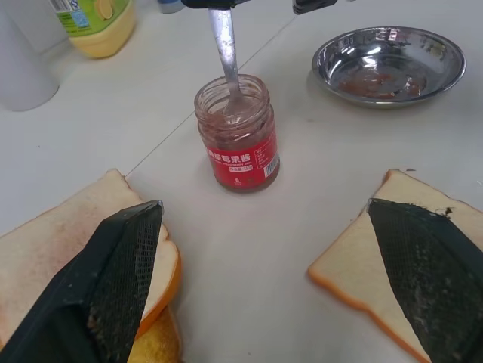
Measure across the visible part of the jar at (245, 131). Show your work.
Actual size ≈ 5.3 cm
Opposite edges: (203, 141), (274, 126)
Size in pixels = √((274 − 203)² + (141 − 126)²) = 73 px
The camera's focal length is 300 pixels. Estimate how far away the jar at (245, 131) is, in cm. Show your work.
Depth = focal length × actual size / size in pixels = 300 × 5.3 / 73 = 21.8 cm
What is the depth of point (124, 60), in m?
0.460
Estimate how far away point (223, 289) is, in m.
0.204
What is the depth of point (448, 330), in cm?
6.4
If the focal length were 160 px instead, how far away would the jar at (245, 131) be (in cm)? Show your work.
Depth = focal length × actual size / size in pixels = 160 × 5.3 / 73 = 11.6 cm
